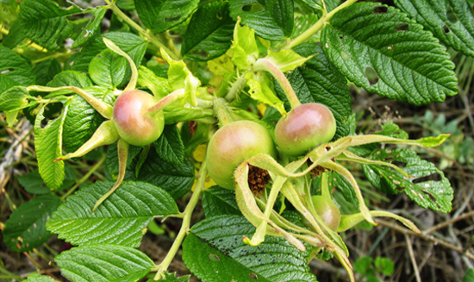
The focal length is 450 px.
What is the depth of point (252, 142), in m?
0.134
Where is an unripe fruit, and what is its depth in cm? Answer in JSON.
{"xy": [236, 149], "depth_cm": 13.3}
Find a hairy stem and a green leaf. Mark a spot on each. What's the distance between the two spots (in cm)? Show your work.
Hairy stem: pixel (184, 222), depth ≈ 16.3 cm
Green leaf: pixel (110, 214), depth ≈ 15.7 cm
Gap in the image plane ≈ 2.6 cm
Depth gap = 16.3 - 15.7 = 0.6 cm
Total distance = sqrt(gap in the image plane^2 + depth gap^2) = sqrt(2.6^2 + 0.6^2) = 2.7 cm
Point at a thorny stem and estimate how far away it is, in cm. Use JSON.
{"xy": [279, 79], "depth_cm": 13.9}
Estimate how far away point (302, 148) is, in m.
0.130
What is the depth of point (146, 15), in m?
0.171
